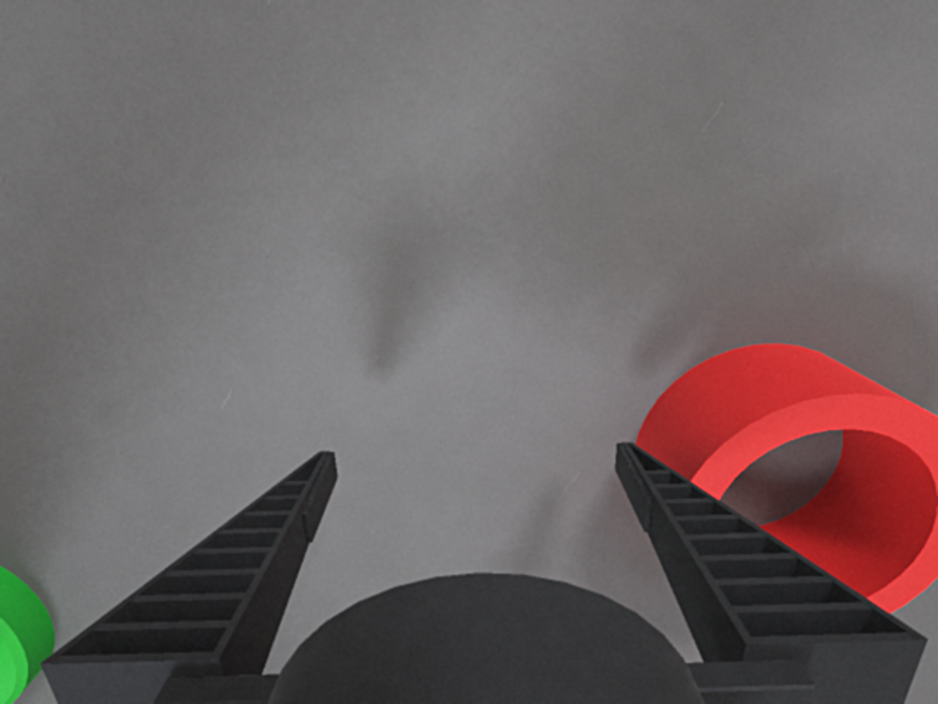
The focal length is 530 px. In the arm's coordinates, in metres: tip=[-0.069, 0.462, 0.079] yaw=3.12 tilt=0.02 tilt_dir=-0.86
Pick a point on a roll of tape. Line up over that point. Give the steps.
Roll of tape: pixel (869, 478)
Spot straight below the gripper: (475, 413)
Offset right in the picture ≈ 0.156 m
Offset up in the picture ≈ -0.023 m
Picture right, in the arm's axes = (cos(yaw), sin(yaw)) = (cos(3.12), sin(3.12)) = (-1.000, 0.022)
Picture up, in the arm's axes = (-sin(yaw), cos(yaw)) = (-0.022, -1.000)
Move = offset right × picture right + offset up × picture up = 0.156 × (-1.000, 0.022) + (-0.023) × (-0.022, -1.000) = (-0.155, 0.026) m
New position = tip + move = (-0.069, 0.462) + (-0.155, 0.026) = (-0.224, 0.488) m
Length of the move = √((-0.155)² + 0.026²) = 0.157 m
Lined up already (within 0.02 m)? 0.157 ≥ 0.02, so no
